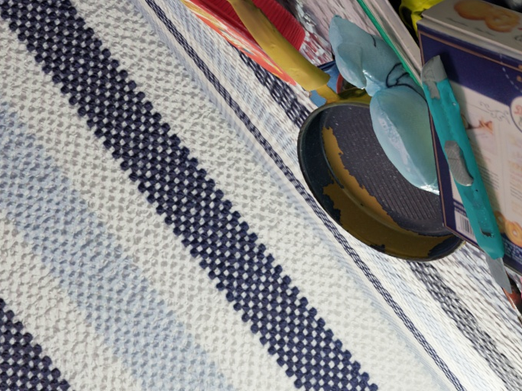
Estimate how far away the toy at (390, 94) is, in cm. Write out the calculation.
Edges: (337, 15), (436, 193)
True size: about 16.2 cm
Size in the image = sqrt((436 - 337)^2 + (193 - 15)^2) = 204 px
Focal length: about 700 px
Distance from the camera = focal length * true size / size in the image = 700 * 16.2 / 204 = 55.6 cm
